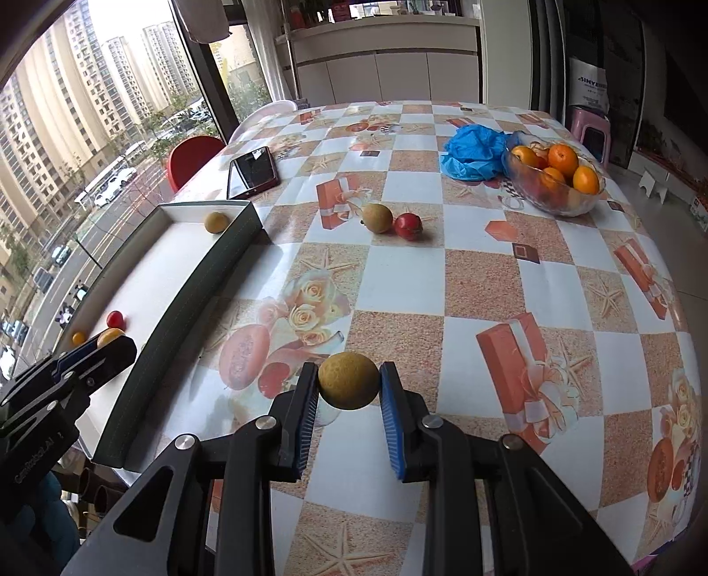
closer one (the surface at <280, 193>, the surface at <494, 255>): The surface at <494, 255>
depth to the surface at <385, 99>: 126.0 centimetres
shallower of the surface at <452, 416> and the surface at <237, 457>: The surface at <237, 457>
